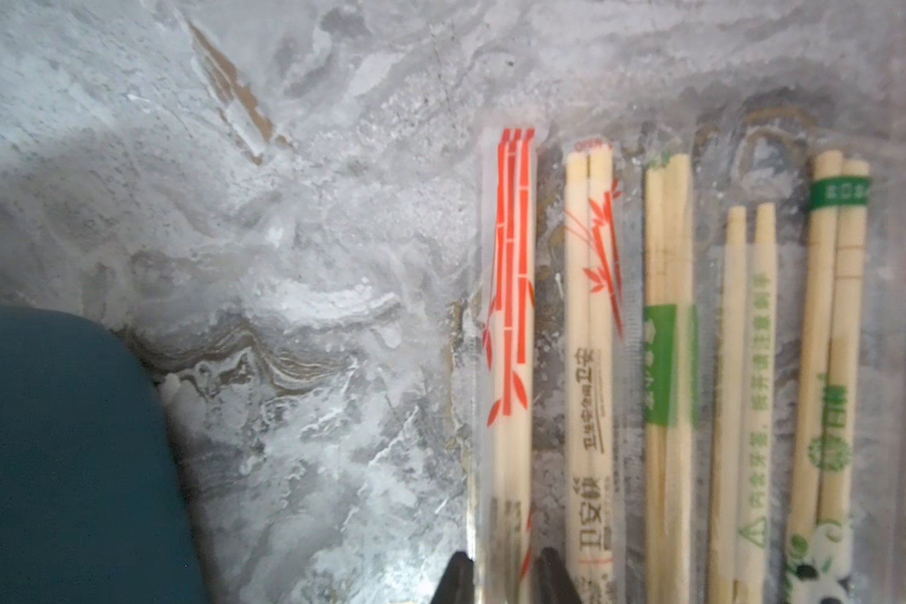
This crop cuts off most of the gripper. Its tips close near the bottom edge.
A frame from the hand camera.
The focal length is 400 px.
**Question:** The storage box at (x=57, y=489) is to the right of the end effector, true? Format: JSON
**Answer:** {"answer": false}

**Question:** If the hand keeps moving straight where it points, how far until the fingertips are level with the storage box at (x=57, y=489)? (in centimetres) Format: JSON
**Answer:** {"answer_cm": 0.9}

